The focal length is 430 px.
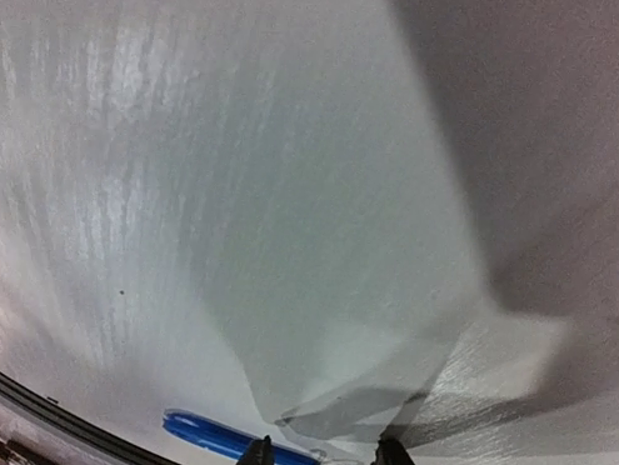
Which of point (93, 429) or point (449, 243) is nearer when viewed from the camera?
point (449, 243)

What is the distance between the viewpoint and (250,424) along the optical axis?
9.6 cm

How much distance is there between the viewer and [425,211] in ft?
0.133

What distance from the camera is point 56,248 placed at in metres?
0.063

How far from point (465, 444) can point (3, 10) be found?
107 millimetres

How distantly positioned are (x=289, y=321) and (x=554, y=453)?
0.072 m

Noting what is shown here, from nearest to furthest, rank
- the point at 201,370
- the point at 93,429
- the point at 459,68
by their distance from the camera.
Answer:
1. the point at 459,68
2. the point at 201,370
3. the point at 93,429

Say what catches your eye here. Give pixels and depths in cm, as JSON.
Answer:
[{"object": "blue-tagged key", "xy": [226, 436], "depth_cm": 10.4}]

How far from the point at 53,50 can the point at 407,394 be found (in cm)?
7.1

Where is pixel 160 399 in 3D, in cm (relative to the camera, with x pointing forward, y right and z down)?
(9.9, -3.8, 4.2)

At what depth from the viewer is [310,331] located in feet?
0.198

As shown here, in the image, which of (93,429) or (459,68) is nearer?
(459,68)

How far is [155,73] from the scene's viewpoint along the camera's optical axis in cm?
3.6

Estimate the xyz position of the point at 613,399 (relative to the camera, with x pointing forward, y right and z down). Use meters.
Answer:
(0.058, 0.053, 0.029)

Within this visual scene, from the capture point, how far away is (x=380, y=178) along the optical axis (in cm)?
3.9

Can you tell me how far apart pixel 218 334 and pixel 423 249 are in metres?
0.038

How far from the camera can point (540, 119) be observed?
0.102ft

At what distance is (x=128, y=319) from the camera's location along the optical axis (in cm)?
7.2
